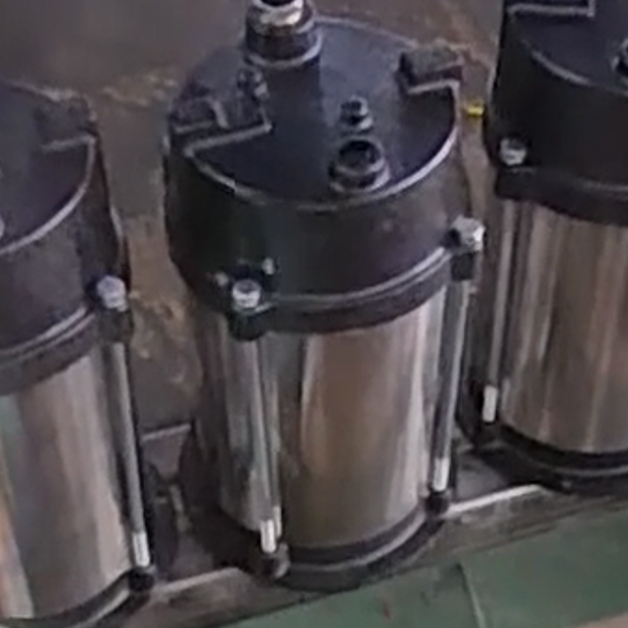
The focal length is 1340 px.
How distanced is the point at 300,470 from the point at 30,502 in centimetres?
16.8

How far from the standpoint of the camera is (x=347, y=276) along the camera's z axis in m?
0.509

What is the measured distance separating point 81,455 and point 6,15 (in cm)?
50.7

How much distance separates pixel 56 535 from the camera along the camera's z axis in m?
0.603

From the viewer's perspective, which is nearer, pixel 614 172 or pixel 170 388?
pixel 614 172

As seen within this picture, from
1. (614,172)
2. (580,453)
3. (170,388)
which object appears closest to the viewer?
(614,172)

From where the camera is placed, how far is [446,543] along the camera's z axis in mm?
703

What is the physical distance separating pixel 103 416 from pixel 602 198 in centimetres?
22.7

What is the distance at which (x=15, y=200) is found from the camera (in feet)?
1.587

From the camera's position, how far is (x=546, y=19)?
22.07 inches

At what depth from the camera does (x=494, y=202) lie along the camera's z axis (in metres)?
0.582

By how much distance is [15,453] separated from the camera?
1.828ft

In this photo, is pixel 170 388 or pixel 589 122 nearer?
pixel 589 122

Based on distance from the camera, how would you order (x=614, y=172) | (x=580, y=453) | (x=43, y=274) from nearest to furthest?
1. (x=43, y=274)
2. (x=614, y=172)
3. (x=580, y=453)

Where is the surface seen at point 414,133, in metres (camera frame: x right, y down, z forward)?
(0.038, -0.069, 0.515)

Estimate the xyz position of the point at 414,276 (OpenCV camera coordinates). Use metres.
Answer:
(0.039, -0.014, 0.519)

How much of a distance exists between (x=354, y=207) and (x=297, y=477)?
0.254 m

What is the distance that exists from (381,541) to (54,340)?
22.8 centimetres

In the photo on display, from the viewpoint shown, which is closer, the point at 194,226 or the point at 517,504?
the point at 194,226

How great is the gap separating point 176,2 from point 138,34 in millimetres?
35

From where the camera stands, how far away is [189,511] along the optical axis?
2.254 ft

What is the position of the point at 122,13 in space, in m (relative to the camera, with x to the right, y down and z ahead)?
(-0.136, -0.212, 0.959)

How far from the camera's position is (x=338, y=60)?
0.541 metres
